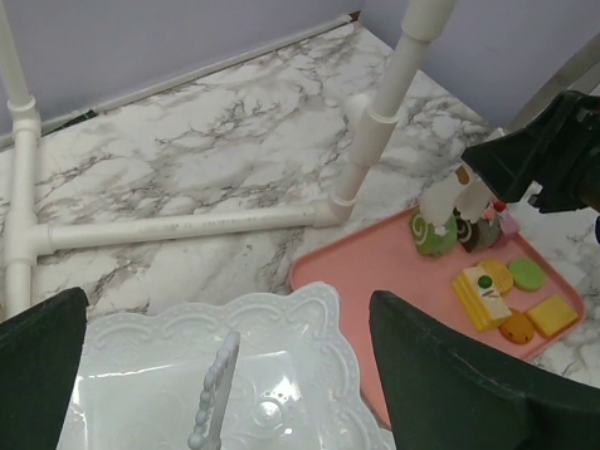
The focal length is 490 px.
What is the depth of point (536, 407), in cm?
6.4
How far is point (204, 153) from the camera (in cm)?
65.9
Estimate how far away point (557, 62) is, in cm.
68.1
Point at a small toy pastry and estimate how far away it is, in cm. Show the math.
Location: (554, 314)
Edges: (543, 301), (561, 328)
Size in pixels = √((561 - 543)² + (328 - 301)²) = 32 px
True size ≈ 3.5 cm
Depth = focal length × true size / size in pixels = 490 × 3.5 / 32 = 53.6 cm
